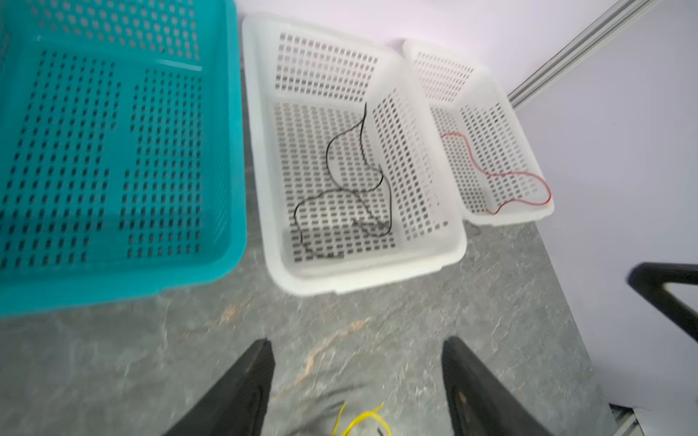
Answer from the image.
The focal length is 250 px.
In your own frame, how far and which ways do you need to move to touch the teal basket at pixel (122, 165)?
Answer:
270mm to the left, 6mm up, 226mm forward
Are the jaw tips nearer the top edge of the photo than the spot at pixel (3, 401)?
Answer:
yes
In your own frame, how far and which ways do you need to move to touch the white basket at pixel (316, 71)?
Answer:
55mm to the left, 103mm up, 398mm forward
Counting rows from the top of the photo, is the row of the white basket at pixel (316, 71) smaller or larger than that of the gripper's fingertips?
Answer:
smaller
